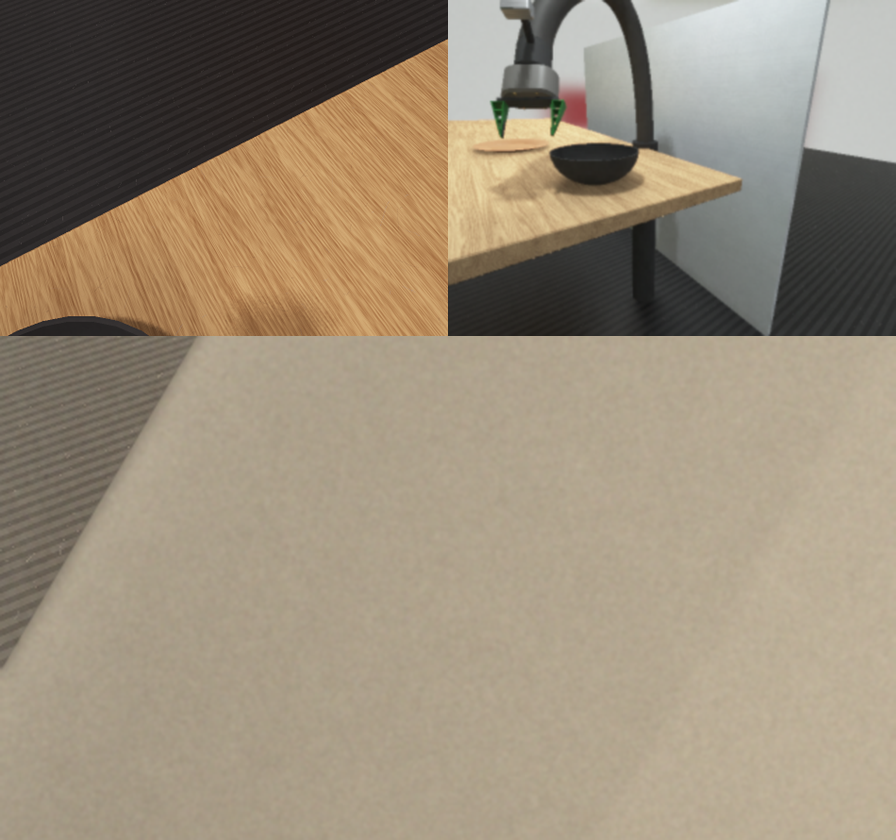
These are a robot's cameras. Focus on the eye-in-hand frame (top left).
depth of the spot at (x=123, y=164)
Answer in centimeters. Around 106.0 centimeters.
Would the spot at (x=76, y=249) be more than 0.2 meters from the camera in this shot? Yes.
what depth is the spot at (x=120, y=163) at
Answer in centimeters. Around 106.4 centimeters.
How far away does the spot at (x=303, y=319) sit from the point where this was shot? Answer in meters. Around 0.255 meters.
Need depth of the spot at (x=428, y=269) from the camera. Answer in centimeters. Around 26.5 centimeters.
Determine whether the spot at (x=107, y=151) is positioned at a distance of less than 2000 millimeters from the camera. Yes.
